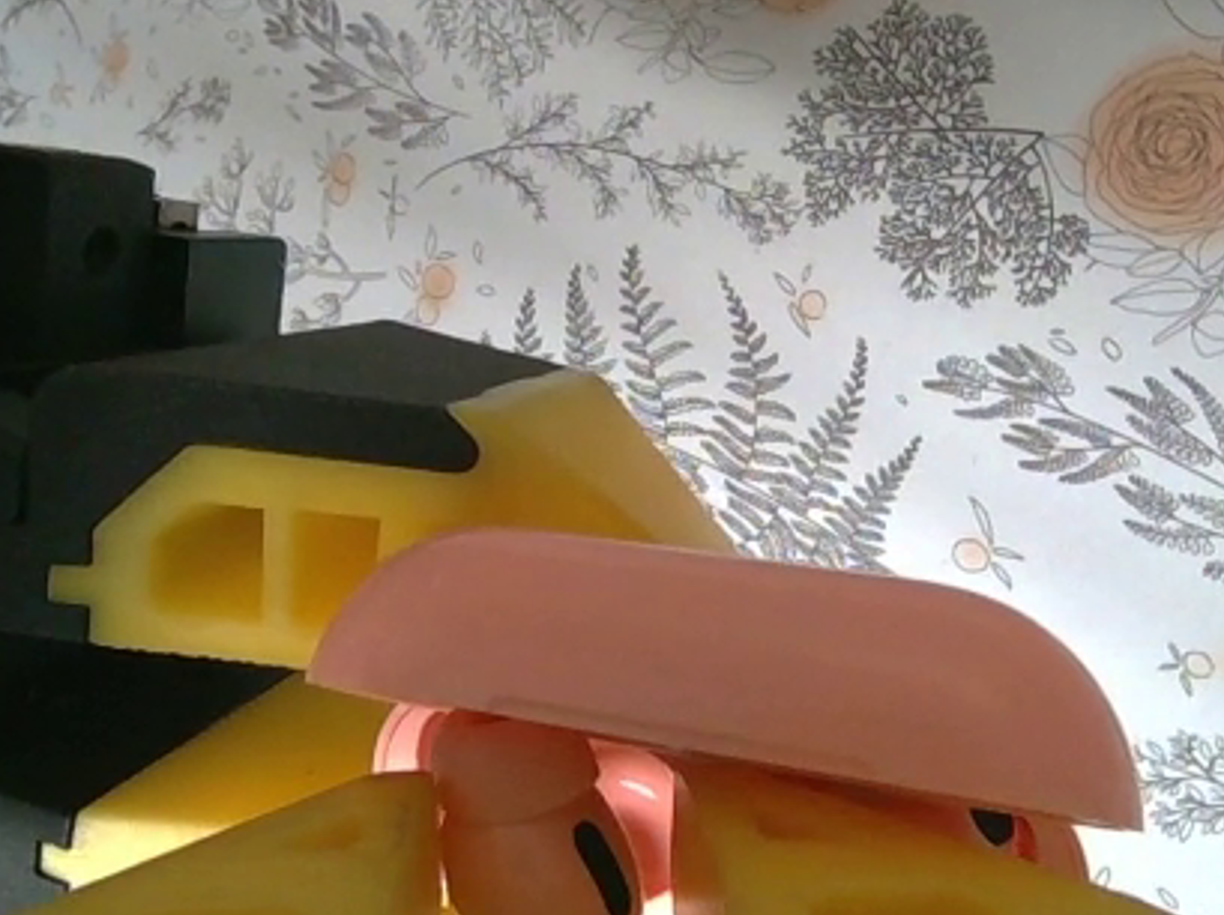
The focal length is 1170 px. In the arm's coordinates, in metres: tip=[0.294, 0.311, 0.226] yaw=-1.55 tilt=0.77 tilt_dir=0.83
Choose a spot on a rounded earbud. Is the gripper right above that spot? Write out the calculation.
Rounded earbud: pixel (537, 853)
Where the gripper would land: (556, 820)
Error right in the picture ≈ 0.002 m
Error up in the picture ≈ 0.000 m
Picture right, in the arm's axes = (cos(yaw), sin(yaw)) = (cos(-1.55), sin(-1.55)) = (0.021, -1.000)
Picture up, in the arm's axes = (-sin(yaw), cos(yaw)) = (1.000, 0.021)
Move = error right × picture right + error up × picture up = 0.002 × (0.021, -1.000) + 0.000 × (1.000, 0.021) = (0.000, -0.002) m
Goal = tip + move = (0.294, 0.311) + (0.000, -0.002) = (0.294, 0.309) m
Distance to move = √(0.000² + (-0.002)²) = 0.002 m
Lined up (within 0.02 m)? 0.002 < 0.02, so yes
